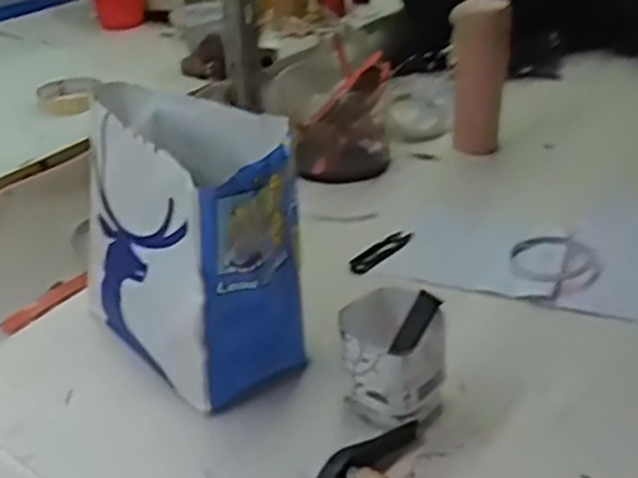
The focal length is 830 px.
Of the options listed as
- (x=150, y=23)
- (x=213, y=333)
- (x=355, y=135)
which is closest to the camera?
(x=213, y=333)

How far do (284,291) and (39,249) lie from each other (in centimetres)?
33.8

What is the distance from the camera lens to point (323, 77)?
1239mm

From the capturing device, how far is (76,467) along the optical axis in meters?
0.63

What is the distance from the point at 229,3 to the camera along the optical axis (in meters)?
1.03

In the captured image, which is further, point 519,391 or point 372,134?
point 372,134

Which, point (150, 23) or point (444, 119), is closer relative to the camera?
point (444, 119)

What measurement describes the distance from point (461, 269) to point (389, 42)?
0.55 m

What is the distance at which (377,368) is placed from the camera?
627 millimetres

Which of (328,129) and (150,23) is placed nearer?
(328,129)

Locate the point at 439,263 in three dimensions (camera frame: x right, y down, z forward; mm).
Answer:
(136, 28, 938)

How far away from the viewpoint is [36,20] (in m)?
1.40

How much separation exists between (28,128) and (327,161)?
1.186ft

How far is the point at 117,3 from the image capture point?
131.4 cm

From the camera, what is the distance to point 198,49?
1.10 m

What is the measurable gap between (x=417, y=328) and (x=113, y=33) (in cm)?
88.1

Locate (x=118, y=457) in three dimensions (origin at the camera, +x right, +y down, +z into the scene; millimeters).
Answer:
(-155, 168, 632)

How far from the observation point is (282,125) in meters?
0.68

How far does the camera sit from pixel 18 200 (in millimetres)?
853

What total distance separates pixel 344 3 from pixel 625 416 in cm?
85.4

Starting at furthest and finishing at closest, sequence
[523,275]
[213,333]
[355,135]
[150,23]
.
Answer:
[150,23] > [355,135] > [523,275] > [213,333]

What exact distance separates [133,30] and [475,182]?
616 mm

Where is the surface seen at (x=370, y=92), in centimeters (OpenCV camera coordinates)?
(6.2, -17.8, 101.1)
